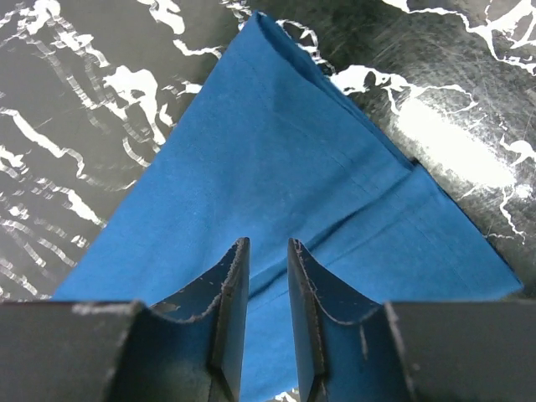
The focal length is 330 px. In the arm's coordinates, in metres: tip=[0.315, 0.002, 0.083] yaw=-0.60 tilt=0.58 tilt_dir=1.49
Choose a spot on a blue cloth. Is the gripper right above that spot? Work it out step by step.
Blue cloth: pixel (270, 159)
Going straight down, the gripper lands at: (289, 214)
Gap right in the image ≈ -0.011 m
Gap up in the image ≈ 0.031 m
Image right, in the arm's axes = (cos(yaw), sin(yaw)) = (cos(-0.60), sin(-0.60)) = (0.825, -0.565)
Image up, in the arm's axes = (-sin(yaw), cos(yaw)) = (0.565, 0.825)
Move = gap right × image right + gap up × image up = -0.011 × (0.825, -0.565) + 0.031 × (0.565, 0.825) = (0.008, 0.032) m
New position = tip + move = (0.315, 0.002) + (0.008, 0.032) = (0.323, 0.034) m
Distance to move = √(0.008² + 0.032²) = 0.033 m
Lined up (within 0.02 m)? 0.033 ≥ 0.02, so no
